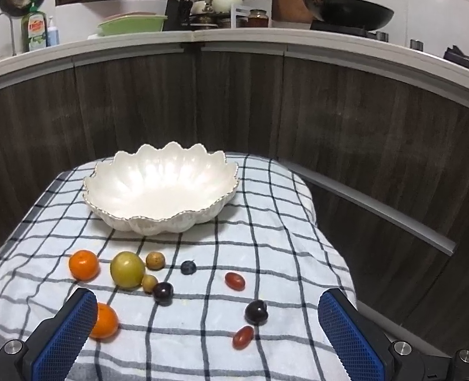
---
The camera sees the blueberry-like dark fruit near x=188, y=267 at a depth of thirty-five centimetres.
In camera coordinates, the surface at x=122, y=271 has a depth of thirty-one centimetres.
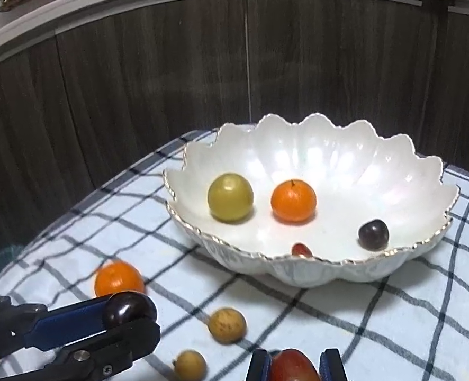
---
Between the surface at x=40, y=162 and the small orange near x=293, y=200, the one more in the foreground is the small orange near x=293, y=200.
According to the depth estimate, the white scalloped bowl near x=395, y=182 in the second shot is thirty-four centimetres from the camera.
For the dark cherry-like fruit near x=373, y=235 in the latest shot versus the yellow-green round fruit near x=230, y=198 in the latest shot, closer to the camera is the dark cherry-like fruit.
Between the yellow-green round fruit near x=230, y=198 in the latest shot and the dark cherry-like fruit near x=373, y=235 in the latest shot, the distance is fourteen centimetres.
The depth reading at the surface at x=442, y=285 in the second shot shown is twenty-three centimetres.
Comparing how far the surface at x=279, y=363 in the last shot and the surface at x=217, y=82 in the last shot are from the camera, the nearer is the surface at x=279, y=363 in the last shot.
